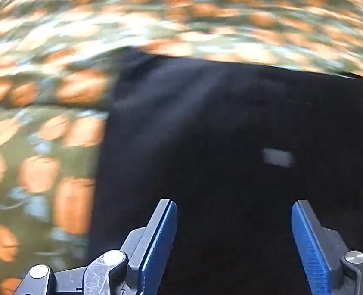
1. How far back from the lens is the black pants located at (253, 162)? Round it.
Looks like 9in.
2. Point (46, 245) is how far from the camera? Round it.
7in from the camera.
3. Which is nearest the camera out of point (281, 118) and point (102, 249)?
I'd say point (102, 249).
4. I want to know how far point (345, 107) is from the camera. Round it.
I'd say 11in.
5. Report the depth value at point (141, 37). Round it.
I'd say 13in.
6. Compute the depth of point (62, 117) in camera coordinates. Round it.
Depth: 10in.
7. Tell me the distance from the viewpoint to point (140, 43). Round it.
13in.
